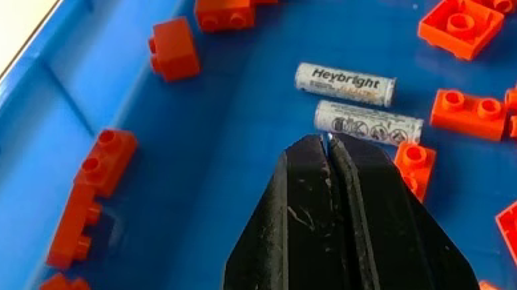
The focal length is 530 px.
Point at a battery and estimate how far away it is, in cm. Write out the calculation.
Location: (326, 81)
Opposite edges: (295, 75), (393, 93)
Apparent size = sqrt((393 - 295)^2 + (93 - 75)^2) = 100 px
Physical size ≈ 4.5 cm
Distance from the camera = focal length * physical size / apparent size = 530 * 4.5 / 100 = 23.9 cm
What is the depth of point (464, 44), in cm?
24.1
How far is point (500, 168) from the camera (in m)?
0.209
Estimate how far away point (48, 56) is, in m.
0.210
